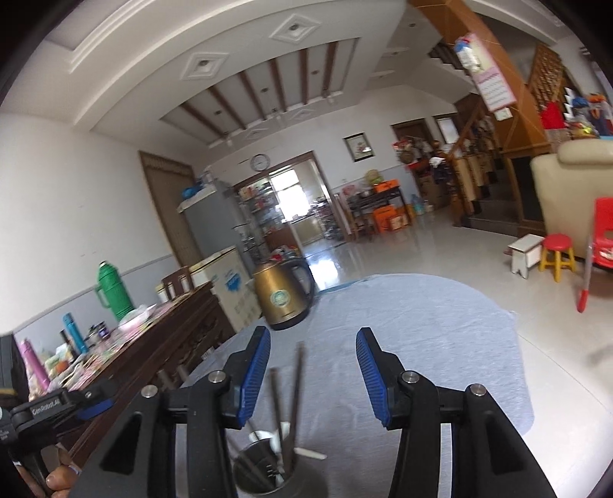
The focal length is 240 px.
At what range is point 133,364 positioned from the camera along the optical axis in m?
0.465

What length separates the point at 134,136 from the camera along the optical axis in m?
1.900

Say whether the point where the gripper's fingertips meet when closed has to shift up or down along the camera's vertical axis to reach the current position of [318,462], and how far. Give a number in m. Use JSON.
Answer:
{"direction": "down", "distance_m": 0.236}

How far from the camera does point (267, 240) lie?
473.3 cm

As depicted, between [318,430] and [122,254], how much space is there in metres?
2.135

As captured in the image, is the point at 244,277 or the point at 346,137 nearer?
the point at 244,277

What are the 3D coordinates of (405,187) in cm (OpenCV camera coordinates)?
(202.8, -174.2, 451.4)

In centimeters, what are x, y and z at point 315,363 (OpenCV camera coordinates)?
(1.1, 21.0, 49.8)

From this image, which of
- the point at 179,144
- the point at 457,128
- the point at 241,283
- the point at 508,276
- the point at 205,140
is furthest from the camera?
the point at 457,128

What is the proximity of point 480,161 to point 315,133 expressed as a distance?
321.3 cm

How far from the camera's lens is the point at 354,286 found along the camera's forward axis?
2.727 ft

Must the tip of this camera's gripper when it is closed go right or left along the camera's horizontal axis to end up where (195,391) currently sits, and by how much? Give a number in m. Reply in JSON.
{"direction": "left", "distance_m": 0.041}

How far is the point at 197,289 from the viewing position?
0.974 meters

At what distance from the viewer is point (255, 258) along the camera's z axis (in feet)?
10.836

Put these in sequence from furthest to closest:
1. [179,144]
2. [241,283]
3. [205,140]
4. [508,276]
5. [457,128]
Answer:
[457,128]
[205,140]
[179,144]
[241,283]
[508,276]

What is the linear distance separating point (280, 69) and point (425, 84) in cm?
362.4

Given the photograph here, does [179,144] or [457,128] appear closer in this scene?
[179,144]

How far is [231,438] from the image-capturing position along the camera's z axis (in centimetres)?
34.3

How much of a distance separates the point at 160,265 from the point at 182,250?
55.1cm

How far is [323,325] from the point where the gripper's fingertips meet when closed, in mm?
538

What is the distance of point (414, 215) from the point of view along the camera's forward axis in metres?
4.401

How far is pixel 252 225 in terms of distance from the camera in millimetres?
3992

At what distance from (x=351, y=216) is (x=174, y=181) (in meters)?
3.269

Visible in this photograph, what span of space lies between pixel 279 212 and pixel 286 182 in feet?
2.197

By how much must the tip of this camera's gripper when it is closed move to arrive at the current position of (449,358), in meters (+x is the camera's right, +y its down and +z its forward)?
(0.238, 0.117, 0.205)

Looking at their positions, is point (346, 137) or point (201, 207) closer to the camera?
point (201, 207)

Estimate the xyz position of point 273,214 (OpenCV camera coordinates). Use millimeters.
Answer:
(-762, -1136, 4703)
